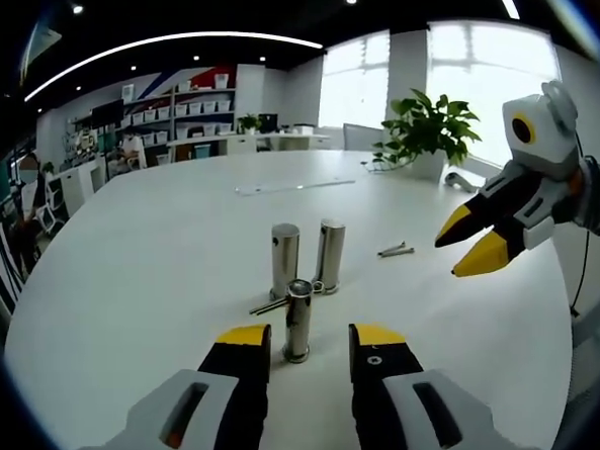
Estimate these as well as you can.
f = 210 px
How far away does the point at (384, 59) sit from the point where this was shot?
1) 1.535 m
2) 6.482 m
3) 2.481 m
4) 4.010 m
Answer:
3
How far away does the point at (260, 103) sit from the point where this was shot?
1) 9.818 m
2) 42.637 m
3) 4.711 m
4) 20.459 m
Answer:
3
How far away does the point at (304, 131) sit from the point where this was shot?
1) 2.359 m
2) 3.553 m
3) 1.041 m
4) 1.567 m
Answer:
2
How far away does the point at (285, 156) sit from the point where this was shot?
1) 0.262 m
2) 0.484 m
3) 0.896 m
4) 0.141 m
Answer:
3
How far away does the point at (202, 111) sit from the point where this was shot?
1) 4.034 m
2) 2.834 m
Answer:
1
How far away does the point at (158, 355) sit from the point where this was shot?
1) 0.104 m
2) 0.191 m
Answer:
1
